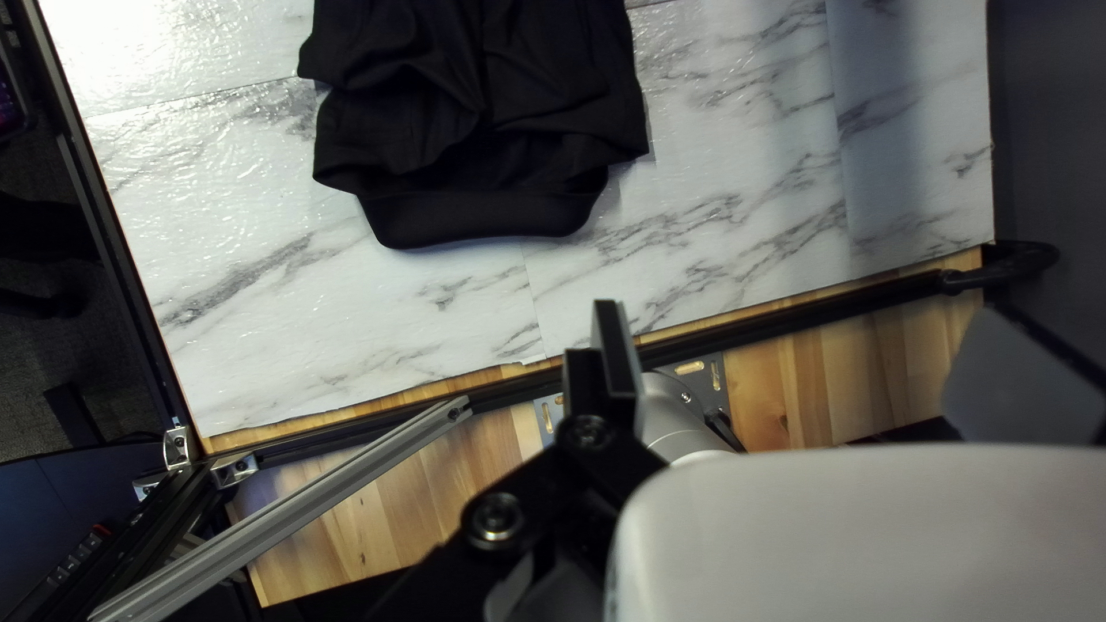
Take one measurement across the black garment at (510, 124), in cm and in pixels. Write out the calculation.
Physical size: about 26.1 cm
Endpoints: (318, 124), (644, 124)
Size in pixels = 644 - 318 = 326 px
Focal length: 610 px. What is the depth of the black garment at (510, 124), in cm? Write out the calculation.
Distance = focal length * physical size / size in pixels = 610 * 26.1 / 326 = 48.8 cm
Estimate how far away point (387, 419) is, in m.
0.540
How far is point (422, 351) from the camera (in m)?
0.536
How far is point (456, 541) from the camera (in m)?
0.091
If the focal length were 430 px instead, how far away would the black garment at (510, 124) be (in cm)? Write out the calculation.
Distance = focal length * physical size / size in pixels = 430 * 26.1 / 326 = 34.4 cm
